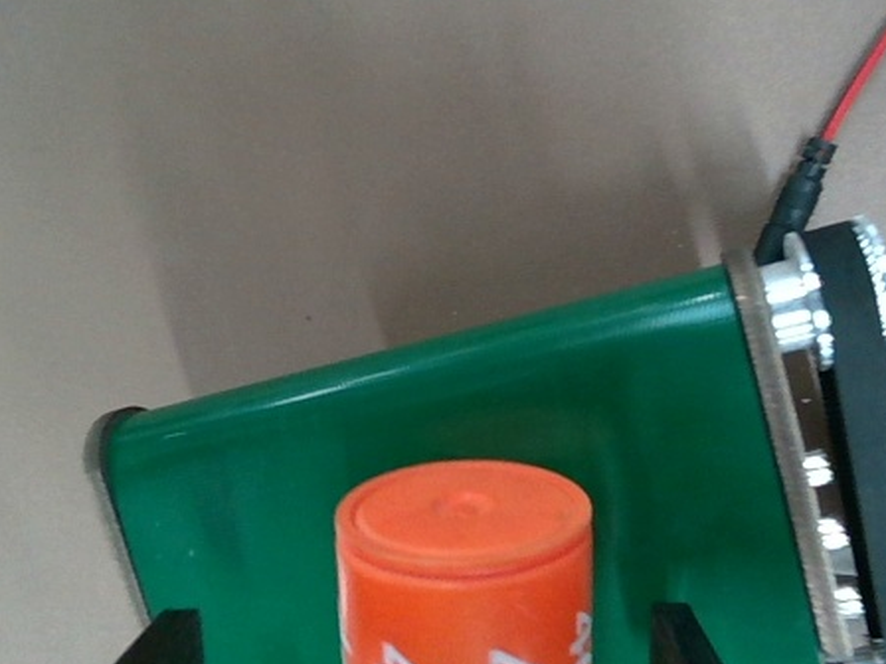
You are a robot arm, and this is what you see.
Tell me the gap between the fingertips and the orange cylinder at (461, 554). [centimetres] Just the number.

4.5

